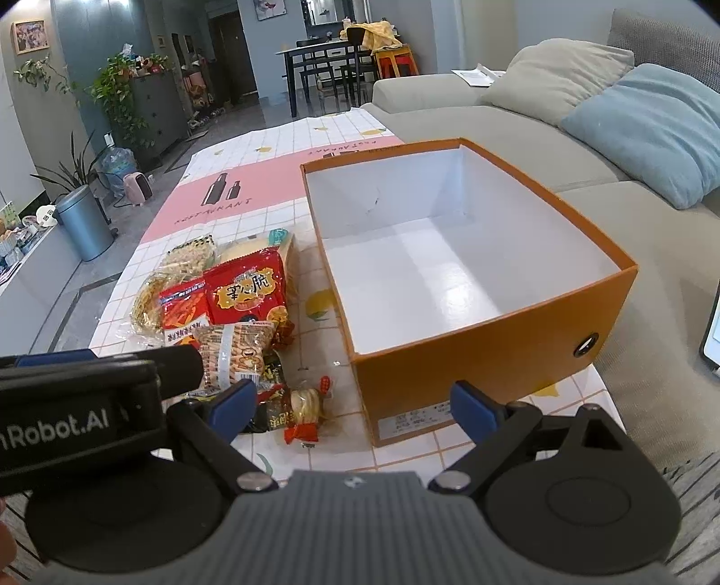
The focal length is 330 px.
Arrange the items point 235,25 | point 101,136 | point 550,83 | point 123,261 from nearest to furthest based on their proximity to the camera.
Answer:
point 550,83, point 123,261, point 101,136, point 235,25

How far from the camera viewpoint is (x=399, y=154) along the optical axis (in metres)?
0.383

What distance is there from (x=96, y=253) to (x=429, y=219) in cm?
189.3

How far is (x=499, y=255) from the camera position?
0.369 metres

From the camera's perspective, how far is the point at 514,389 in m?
0.231

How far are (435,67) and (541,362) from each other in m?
2.778

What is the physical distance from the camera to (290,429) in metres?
0.230

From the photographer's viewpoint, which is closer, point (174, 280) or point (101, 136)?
point (174, 280)

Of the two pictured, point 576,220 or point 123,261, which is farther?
point 123,261

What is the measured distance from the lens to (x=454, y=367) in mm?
185

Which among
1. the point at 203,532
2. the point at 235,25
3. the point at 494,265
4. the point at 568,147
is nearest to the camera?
the point at 203,532

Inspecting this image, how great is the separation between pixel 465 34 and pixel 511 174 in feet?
8.762

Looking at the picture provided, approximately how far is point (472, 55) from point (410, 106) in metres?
1.831

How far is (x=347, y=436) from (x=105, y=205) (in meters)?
2.809

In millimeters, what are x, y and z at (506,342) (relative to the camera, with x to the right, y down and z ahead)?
(88, 22, 183)

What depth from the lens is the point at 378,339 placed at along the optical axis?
0.312 metres

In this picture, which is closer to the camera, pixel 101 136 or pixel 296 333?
pixel 296 333

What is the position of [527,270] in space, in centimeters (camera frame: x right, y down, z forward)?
(18.3, -3.6, 32.5)

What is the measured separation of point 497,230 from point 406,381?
26.7 centimetres

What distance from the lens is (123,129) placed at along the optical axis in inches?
86.60

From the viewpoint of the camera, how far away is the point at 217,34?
3874mm

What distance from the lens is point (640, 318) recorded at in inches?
10.39

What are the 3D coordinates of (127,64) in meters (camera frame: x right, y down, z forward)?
(-2.114, -2.232, 1.976)
